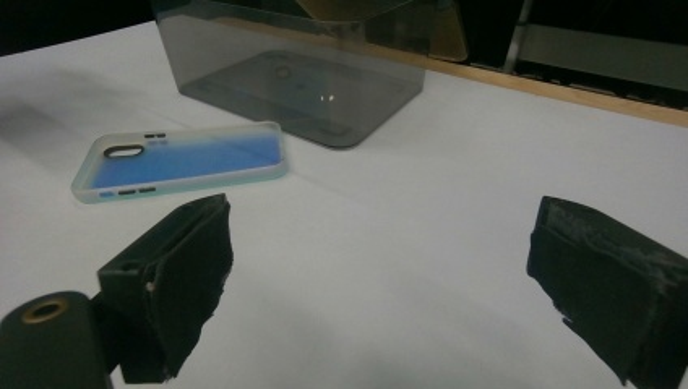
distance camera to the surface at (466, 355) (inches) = 6.3
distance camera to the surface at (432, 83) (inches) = 15.5
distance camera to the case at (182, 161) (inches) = 10.9
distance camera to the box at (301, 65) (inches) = 10.2
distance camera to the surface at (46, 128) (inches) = 12.5
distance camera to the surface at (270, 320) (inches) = 6.9
